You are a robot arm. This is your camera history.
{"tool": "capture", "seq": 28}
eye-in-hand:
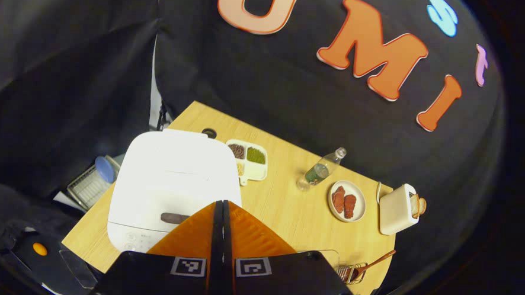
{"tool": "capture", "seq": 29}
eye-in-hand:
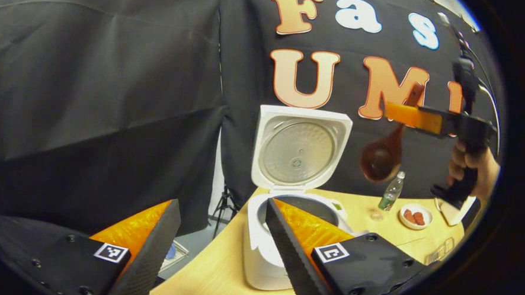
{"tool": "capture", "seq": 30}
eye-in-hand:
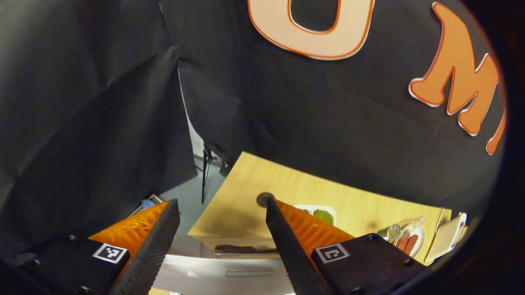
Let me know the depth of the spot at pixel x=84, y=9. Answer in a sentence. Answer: The picture puts the spot at pixel x=84, y=9 at a depth of 17 centimetres.
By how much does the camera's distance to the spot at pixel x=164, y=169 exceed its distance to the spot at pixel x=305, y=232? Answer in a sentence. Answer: Measured from the camera, the spot at pixel x=164, y=169 sits behind the spot at pixel x=305, y=232 by 81 centimetres.
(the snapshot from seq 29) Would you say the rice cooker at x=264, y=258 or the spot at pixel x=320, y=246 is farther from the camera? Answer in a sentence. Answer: Of the rice cooker at x=264, y=258 and the spot at pixel x=320, y=246, the one sitting further away is the rice cooker at x=264, y=258.
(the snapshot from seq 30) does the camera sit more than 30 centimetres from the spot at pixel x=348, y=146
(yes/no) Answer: yes
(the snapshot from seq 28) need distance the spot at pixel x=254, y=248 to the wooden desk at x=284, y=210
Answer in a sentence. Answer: The distance separating the spot at pixel x=254, y=248 and the wooden desk at x=284, y=210 is roughly 47 centimetres.
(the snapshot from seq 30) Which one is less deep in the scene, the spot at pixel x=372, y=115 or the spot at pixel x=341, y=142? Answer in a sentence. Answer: Of the spot at pixel x=341, y=142 and the spot at pixel x=372, y=115, the one nearer the lens is the spot at pixel x=372, y=115.
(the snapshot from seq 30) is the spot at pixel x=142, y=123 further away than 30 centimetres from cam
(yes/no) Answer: yes
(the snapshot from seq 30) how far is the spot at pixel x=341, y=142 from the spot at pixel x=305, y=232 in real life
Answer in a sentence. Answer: The real-world distance between the spot at pixel x=305, y=232 and the spot at pixel x=341, y=142 is approximately 49 centimetres.
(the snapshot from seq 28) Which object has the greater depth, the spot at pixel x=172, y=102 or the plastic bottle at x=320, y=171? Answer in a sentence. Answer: Depth comparison of the spot at pixel x=172, y=102 and the plastic bottle at x=320, y=171: the farther is the spot at pixel x=172, y=102.
